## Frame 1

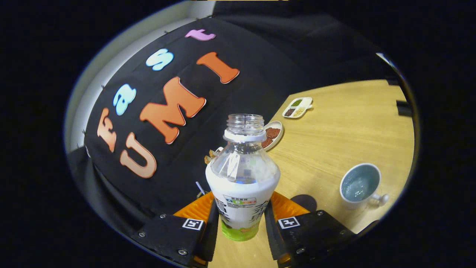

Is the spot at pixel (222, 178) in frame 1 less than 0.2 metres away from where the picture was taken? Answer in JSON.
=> {"estimate": true}
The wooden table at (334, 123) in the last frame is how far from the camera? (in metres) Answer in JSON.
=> {"estimate_m": 0.344}
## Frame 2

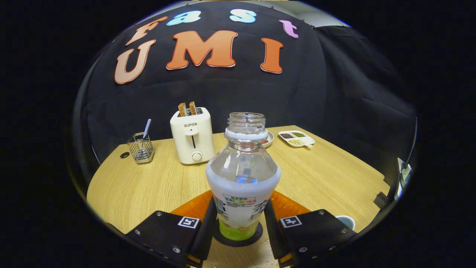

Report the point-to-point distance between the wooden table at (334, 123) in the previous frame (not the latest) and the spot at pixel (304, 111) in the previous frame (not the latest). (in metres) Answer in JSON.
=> {"estimate_m": 0.211}
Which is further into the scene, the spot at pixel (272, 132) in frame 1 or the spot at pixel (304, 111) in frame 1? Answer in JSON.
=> {"estimate": "spot at pixel (272, 132) in frame 1"}
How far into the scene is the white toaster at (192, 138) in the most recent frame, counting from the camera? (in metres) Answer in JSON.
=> {"estimate_m": 0.322}
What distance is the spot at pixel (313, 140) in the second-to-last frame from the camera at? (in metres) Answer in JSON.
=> {"estimate_m": 0.381}
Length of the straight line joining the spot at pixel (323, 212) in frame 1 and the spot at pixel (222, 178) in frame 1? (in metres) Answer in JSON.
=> {"estimate_m": 0.091}
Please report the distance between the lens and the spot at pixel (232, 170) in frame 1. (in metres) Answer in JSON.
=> {"estimate_m": 0.081}
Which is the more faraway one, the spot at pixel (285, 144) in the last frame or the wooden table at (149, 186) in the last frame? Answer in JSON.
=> {"estimate": "spot at pixel (285, 144) in the last frame"}
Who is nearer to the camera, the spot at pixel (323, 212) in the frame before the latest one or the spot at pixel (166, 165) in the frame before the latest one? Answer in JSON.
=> {"estimate": "spot at pixel (323, 212) in the frame before the latest one"}
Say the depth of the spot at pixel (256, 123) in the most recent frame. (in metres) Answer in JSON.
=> {"estimate_m": 0.085}
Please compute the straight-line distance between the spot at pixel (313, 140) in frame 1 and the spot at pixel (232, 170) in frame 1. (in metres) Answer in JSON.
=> {"estimate_m": 0.401}
